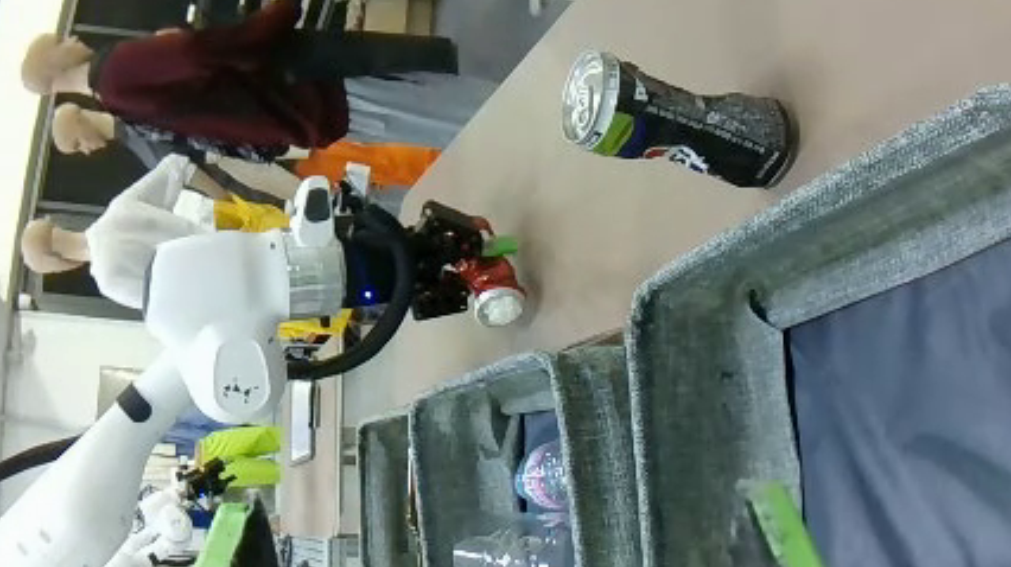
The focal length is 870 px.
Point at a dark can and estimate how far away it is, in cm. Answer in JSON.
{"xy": [682, 126], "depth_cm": 46.3}
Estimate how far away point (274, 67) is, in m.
2.149
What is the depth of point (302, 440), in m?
2.812
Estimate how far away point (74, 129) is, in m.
2.483
